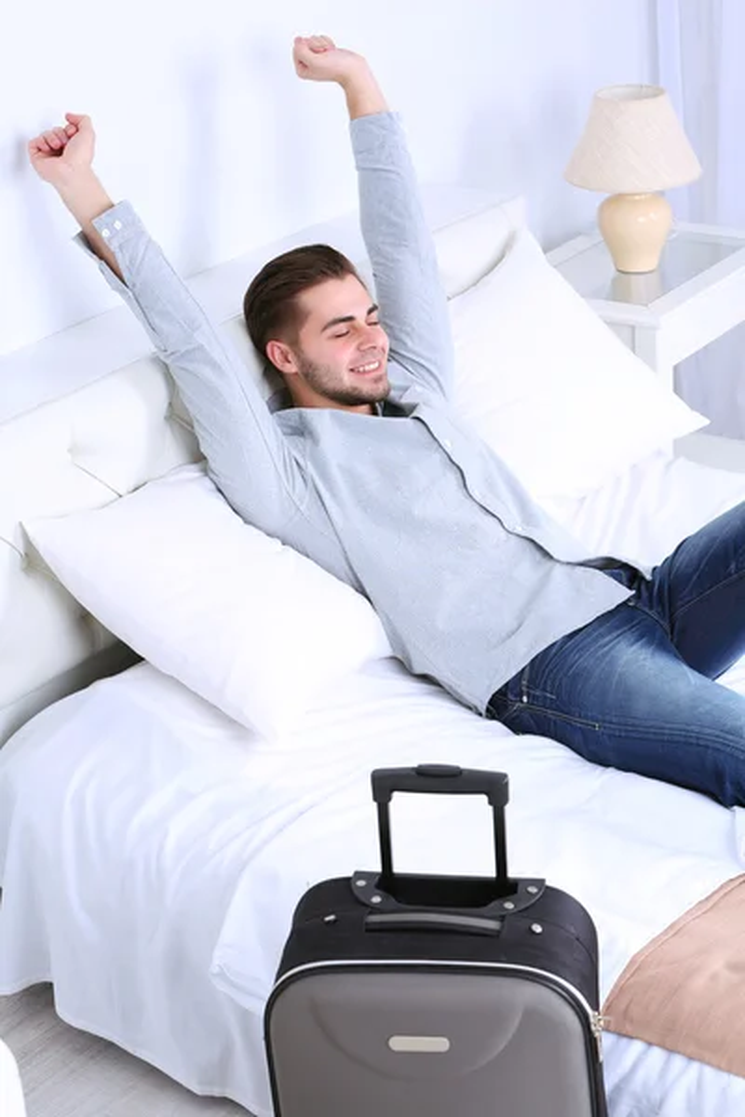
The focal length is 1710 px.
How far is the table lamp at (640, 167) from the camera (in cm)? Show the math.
Edges: (632, 84), (632, 273)
Actual size ≈ 34.3 cm
Size in pixels = 273 − 84 = 189 px
Depth = focal length × actual size / size in pixels = 1710 × 34.3 / 189 = 310.3 cm
